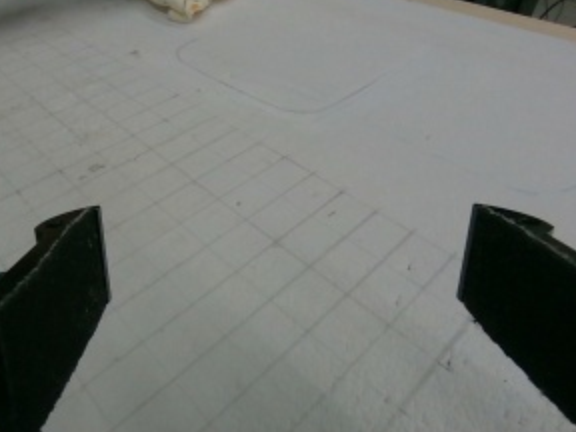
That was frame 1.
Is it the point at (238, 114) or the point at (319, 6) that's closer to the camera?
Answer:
the point at (238, 114)
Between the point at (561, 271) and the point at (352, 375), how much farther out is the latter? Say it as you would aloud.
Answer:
three inches
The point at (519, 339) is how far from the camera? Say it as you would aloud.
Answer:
three inches
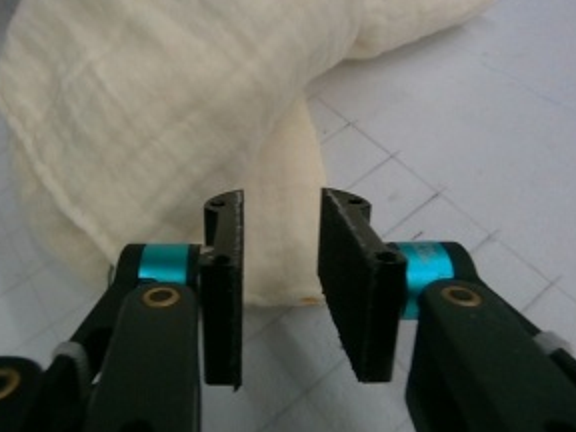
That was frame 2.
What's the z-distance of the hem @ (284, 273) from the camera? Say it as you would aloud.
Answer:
four inches
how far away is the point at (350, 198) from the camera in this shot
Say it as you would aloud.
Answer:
four inches
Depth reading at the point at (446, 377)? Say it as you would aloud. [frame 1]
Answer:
six inches
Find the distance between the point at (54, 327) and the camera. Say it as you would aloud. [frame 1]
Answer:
three inches
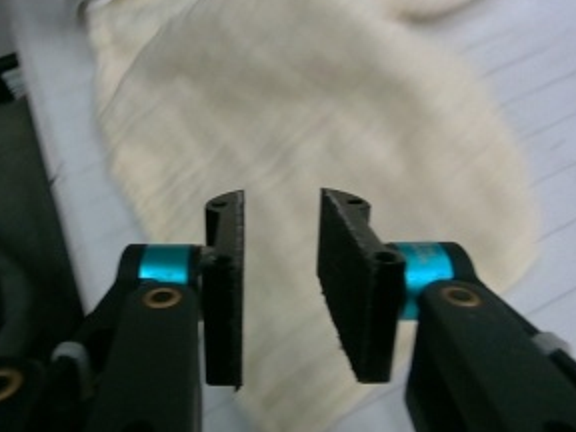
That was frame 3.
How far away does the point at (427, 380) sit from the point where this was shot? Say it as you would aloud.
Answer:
three inches
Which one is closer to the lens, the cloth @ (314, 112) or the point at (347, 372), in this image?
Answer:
the point at (347, 372)
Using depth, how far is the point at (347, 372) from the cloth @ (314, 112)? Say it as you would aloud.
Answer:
five inches
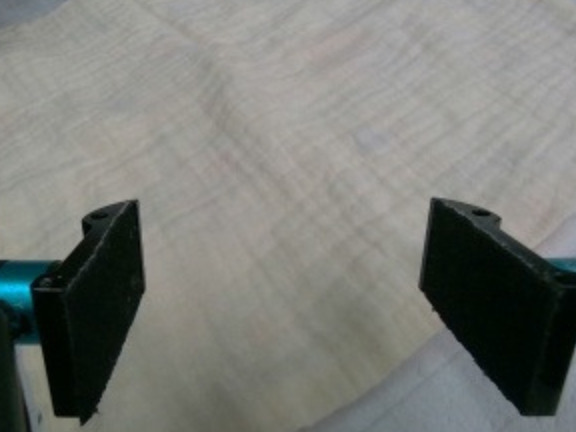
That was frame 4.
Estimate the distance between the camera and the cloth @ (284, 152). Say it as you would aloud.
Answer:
seven inches
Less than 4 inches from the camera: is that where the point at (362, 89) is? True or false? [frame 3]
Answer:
false
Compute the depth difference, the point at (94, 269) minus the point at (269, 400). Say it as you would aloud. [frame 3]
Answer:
one inch
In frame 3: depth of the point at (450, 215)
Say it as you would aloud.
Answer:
seven inches
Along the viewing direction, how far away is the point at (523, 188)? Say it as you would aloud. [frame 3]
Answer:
seven inches
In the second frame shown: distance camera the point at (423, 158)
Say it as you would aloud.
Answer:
six inches
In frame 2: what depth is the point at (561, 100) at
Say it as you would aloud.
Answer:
six inches
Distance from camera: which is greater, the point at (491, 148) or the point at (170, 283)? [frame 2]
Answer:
the point at (491, 148)
